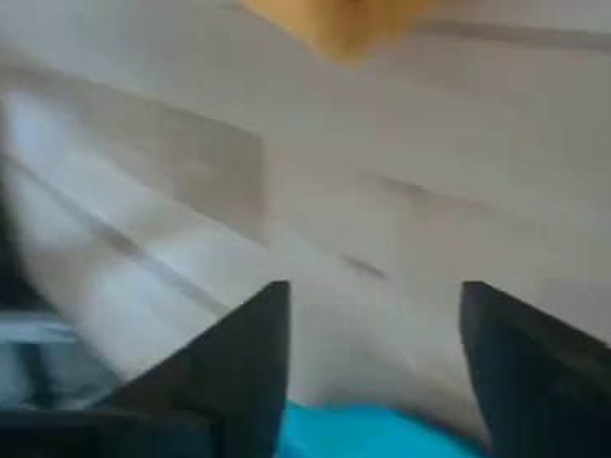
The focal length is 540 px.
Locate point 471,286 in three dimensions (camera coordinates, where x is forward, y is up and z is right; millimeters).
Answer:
(103, -11, 32)

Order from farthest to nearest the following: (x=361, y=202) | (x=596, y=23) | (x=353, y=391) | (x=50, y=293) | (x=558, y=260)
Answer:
1. (x=50, y=293)
2. (x=353, y=391)
3. (x=361, y=202)
4. (x=558, y=260)
5. (x=596, y=23)

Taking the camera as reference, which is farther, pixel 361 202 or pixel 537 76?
pixel 361 202

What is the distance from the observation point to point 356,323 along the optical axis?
0.611ft

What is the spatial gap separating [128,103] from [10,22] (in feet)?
0.463

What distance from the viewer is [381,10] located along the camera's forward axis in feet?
0.350

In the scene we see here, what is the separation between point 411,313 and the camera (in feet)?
0.546

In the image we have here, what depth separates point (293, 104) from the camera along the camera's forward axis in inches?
6.84

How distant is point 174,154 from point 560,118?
0.547ft

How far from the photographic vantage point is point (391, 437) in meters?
0.178

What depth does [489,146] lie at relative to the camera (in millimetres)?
130

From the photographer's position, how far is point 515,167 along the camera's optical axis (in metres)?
0.127

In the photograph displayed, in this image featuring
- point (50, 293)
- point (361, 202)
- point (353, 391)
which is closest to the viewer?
point (361, 202)

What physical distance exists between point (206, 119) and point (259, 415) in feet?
0.507

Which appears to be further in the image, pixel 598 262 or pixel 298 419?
pixel 298 419

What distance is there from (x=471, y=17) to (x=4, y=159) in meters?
0.409

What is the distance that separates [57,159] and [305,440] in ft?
0.790

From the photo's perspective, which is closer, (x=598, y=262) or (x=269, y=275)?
(x=598, y=262)

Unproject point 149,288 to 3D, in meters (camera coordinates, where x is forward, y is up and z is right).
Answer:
(0.300, -0.033, -0.086)

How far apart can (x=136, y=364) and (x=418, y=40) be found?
0.952 ft

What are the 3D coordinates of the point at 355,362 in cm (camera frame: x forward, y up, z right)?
(19.3, -4.8, 1.8)

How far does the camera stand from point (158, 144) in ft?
0.802

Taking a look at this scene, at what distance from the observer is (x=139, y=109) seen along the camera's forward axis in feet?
0.810
